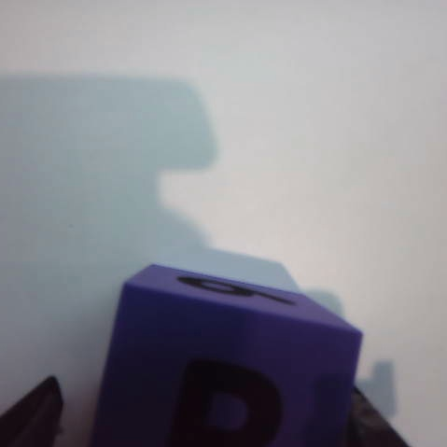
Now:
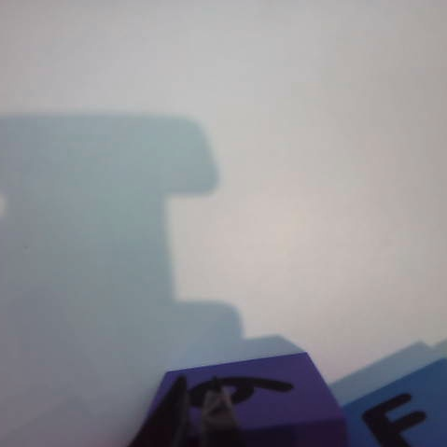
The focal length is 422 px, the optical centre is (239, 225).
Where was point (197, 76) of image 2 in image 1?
[313, 120]
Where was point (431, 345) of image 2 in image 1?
out of view
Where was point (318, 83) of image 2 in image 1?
[428, 172]
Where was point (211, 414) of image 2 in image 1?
on the gripper
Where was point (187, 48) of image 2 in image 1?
[313, 89]
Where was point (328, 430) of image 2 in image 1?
on the gripper
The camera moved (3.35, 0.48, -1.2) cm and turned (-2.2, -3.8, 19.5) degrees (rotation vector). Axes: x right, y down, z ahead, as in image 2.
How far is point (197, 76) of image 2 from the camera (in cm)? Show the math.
Match in image 1: (313, 120)
Lens distortion: small
Corrected for the turn = (313, 120) rotated by (2.2, 3.8, -19.5) degrees = (299, 78)
Disparity in x = 299 - 197 = 102 px
Pixels from centre = 299 - 239 = 60 px
Depth = (focal length * move right - pixels from centre * move ahead) / disparity = (422 * 3.35 - 60 * (-1.2)) / 102 = (1413.7 - (-72)) / 102 = 1485.7 / 102 = 14.6 cm
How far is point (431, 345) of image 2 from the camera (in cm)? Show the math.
Match in image 1: out of view, so can't triangulate
Estimated depth: about 14.9 cm
